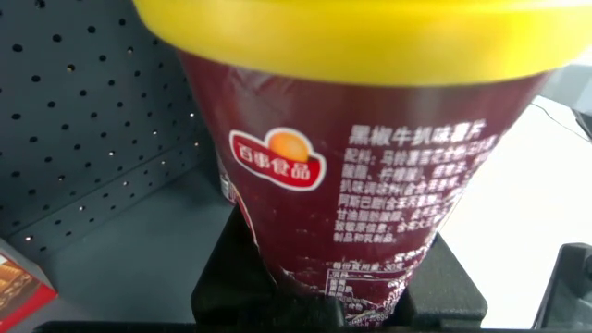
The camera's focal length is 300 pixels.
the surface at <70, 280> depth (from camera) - 11.7 in
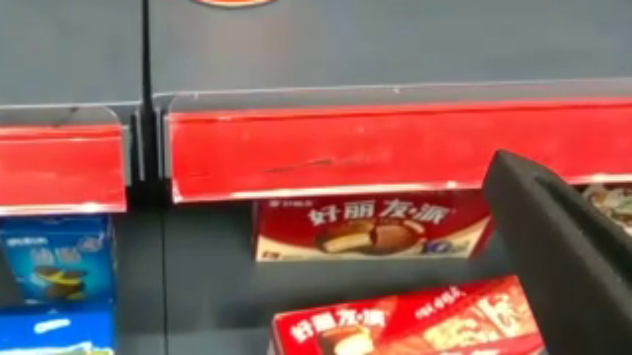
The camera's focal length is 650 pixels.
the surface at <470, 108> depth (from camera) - 13.4 in
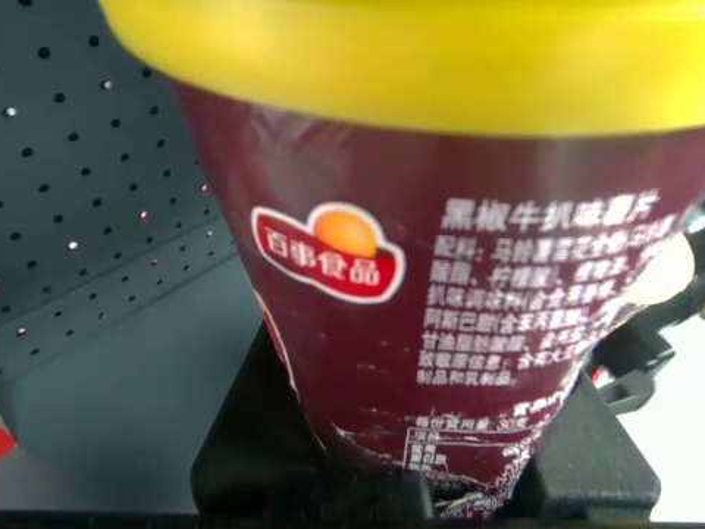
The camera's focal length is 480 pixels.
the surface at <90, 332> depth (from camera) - 14.0 in
